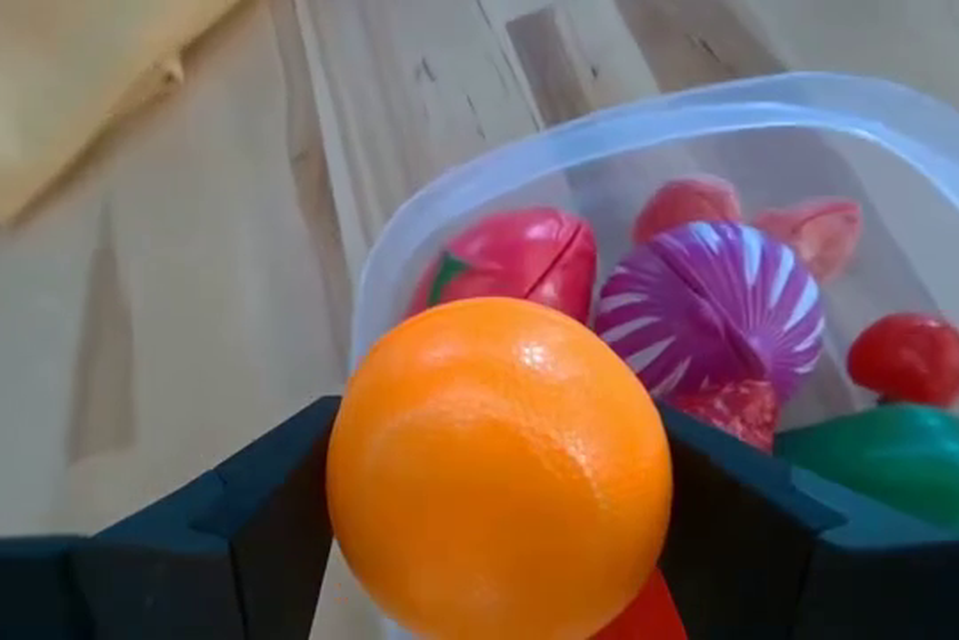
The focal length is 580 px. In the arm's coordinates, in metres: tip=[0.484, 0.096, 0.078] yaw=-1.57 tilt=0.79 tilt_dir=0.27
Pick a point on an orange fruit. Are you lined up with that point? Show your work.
Orange fruit: at (499, 459)
Spot straight below the gripper: (487, 421)
Offset right in the image ≈ 0.007 m
Offset up in the image ≈ -0.012 m
Image right, in the arm's axes = (cos(yaw), sin(yaw)) = (cos(-1.57), sin(-1.57)) = (0.001, -1.000)
Image up, in the arm's axes = (-sin(yaw), cos(yaw)) = (1.000, 0.001)
Move = offset right × image right + offset up × image up = 0.007 × (0.001, -1.000) + (-0.012) × (1.000, 0.001) = (-0.012, -0.007) m
New position = tip + move = (0.484, 0.096) + (-0.012, -0.007) = (0.472, 0.089) m
Length of the move = √((-0.012)² + (-0.007)²) = 0.014 m
Lined up (within 0.02 m)? 0.014 < 0.02, so yes
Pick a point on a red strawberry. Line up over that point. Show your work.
Red strawberry: at (736, 406)
Spot straight below the gripper: (487, 421)
Offset right in the image ≈ 0.052 m
Offset up in the image ≈ 0.008 m
Image right, in the arm's axes = (cos(yaw), sin(yaw)) = (cos(-1.57), sin(-1.57)) = (0.001, -1.000)
Image up, in the arm's axes = (-sin(yaw), cos(yaw)) = (1.000, 0.001)
Move = offset right × image right + offset up × image up = 0.052 × (0.001, -1.000) + 0.008 × (1.000, 0.001) = (0.008, -0.052) m
New position = tip + move = (0.484, 0.096) + (0.008, -0.052) = (0.492, 0.044) m
Length of the move = √(0.008² + (-0.052)²) = 0.053 m
Lined up to begin with (within 0.02 m)? 0.053 ≥ 0.02, so no
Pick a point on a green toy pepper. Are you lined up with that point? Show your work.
Green toy pepper: at (901, 452)
Spot straight below the gripper: (487, 421)
Offset right in the image ≈ 0.086 m
Offset up in the image ≈ -0.002 m
Image right, in the arm's axes = (cos(yaw), sin(yaw)) = (cos(-1.57), sin(-1.57)) = (0.001, -1.000)
Image up, in the arm's axes = (-sin(yaw), cos(yaw)) = (1.000, 0.001)
Move = offset right × image right + offset up × image up = 0.086 × (0.001, -1.000) + (-0.002) × (1.000, 0.001) = (-0.002, -0.086) m
New position = tip + move = (0.484, 0.096) + (-0.002, -0.086) = (0.482, 0.010) m
Length of the move = √((-0.002)² + (-0.086)²) = 0.086 m
Lined up (within 0.02 m)? 0.086 ≥ 0.02, so no
